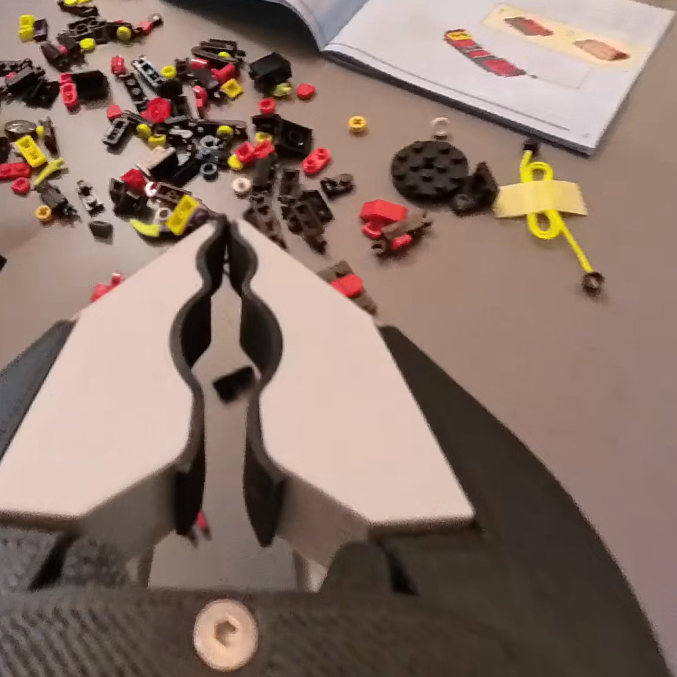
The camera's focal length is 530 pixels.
### What's the straight distance from pixel (345, 481) over to the black round plate located at (429, 172)?
The distance is about 7.3 inches.

### Tell me: pixel (84, 477) or the small black brick located at (233, 382), which is nearer the camera?
Should be pixel (84, 477).

### which one closer to camera, the open instruction booklet located at (451, 9) or the black round plate located at (429, 172)?
I'd say the black round plate.

### Using depth, how far is the open instruction booklet located at (451, 9) from pixel (290, 299)?
9.8 inches or so.

### depth of pixel (290, 299)
Roughly 4.0 inches from the viewpoint.

### Work out which of pixel (195, 258) and pixel (345, 481) is closer to the camera.
That would be pixel (345, 481).

### distance from camera to pixel (214, 399)?
Pixel (214, 399) sits about 7.7 inches away.

